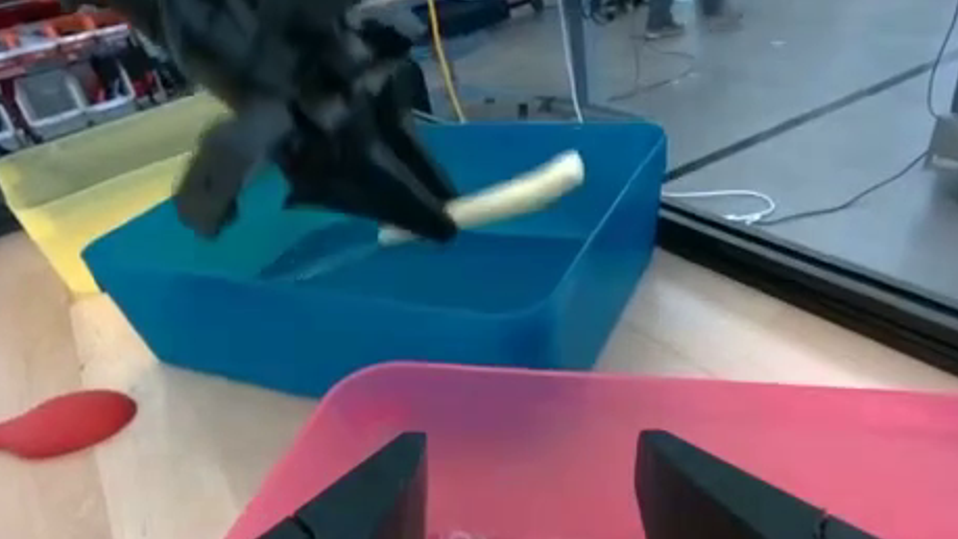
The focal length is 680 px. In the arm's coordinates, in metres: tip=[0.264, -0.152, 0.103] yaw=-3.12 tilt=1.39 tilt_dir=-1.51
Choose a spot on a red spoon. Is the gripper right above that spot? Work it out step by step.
Red spoon: at (78, 418)
Where the gripper would land: below the image
Gap right in the image ~ -0.221 m
Gap up in the image ~ 0.177 m
Image right, in the arm's axes = (cos(yaw), sin(yaw)) = (cos(-3.12), sin(-3.12)) = (-1.000, -0.022)
Image up, in the arm's axes = (-sin(yaw), cos(yaw)) = (0.022, -1.000)
Move = gap right * image right + gap up * image up = -0.221 * (-1.000, -0.022) + 0.177 * (0.022, -1.000) = (0.225, -0.172) m
Target = tip + move = (0.264, -0.152) + (0.225, -0.172) = (0.489, -0.324) m
Distance to move = sqrt(0.225**2 + (-0.172)**2) = 0.283 m
Lined up (within 0.02 m)? 0.283 >= 0.02, so no
